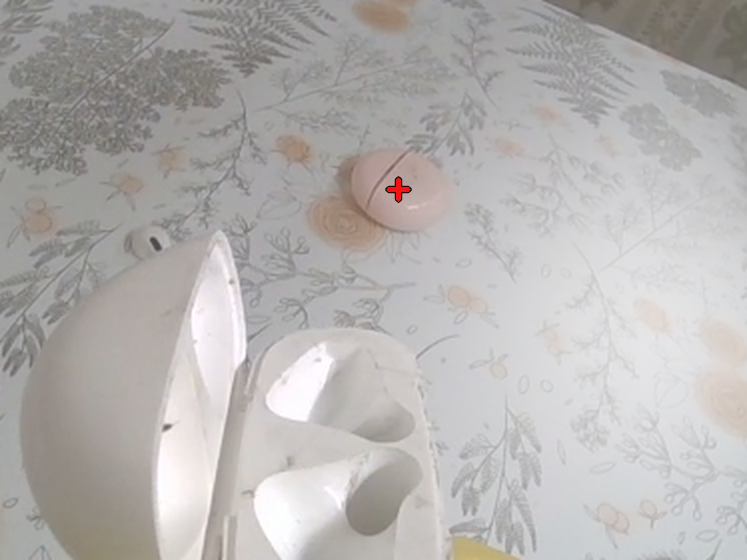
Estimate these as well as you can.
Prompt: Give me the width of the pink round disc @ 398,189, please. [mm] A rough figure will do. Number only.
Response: 52

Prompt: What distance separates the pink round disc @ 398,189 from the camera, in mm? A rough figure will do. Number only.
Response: 379

